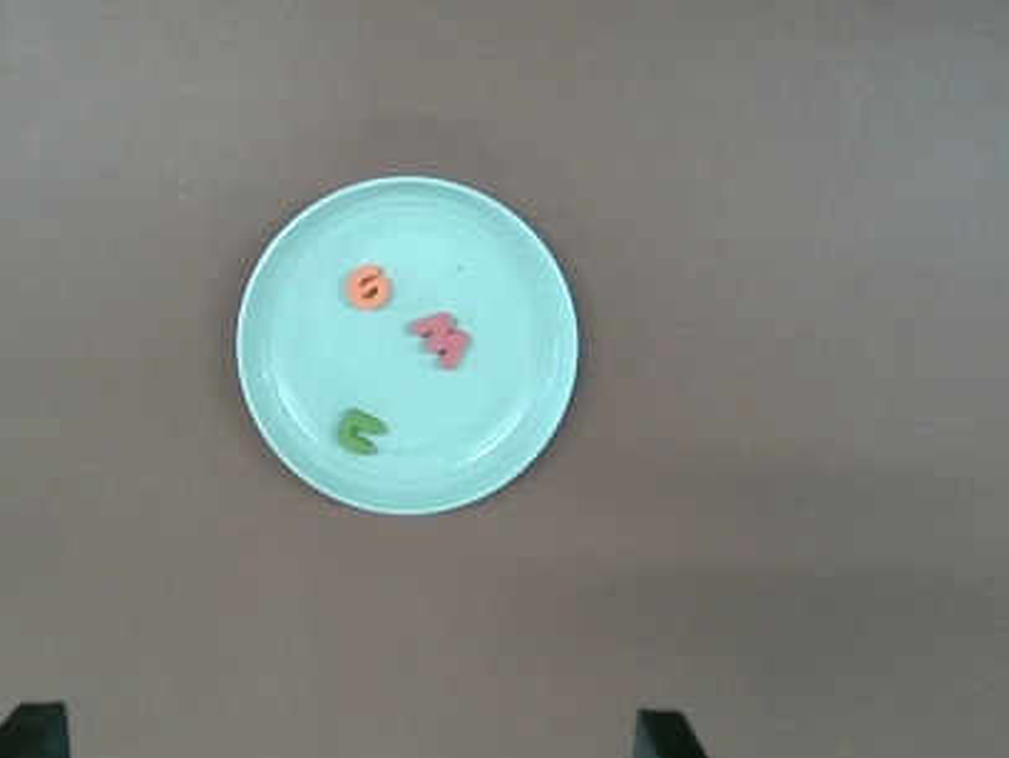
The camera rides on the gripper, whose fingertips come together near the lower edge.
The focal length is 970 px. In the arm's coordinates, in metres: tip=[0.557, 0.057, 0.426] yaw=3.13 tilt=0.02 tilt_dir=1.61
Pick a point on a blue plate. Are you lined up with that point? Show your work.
Blue plate: pixel (470, 426)
Spot straight below the gripper: (398, 385)
Offset right in the image ≈ 0.044 m
Offset up in the image ≈ -0.025 m
Image right, in the arm's axes = (cos(yaw), sin(yaw)) = (cos(3.13), sin(3.13)) = (-1.000, 0.012)
Image up, in the arm's axes = (-sin(yaw), cos(yaw)) = (-0.012, -1.000)
Move = offset right × image right + offset up × image up = 0.044 × (-1.000, 0.012) + (-0.025) × (-0.012, -1.000) = (-0.044, 0.026) m
Goal = tip + move = (0.557, 0.057) + (-0.044, 0.026) = (0.513, 0.083) m
Length of the move = √((-0.044)² + 0.026²) = 0.051 m
Lined up (within 0.02 m)? 0.051 ≥ 0.02, so no
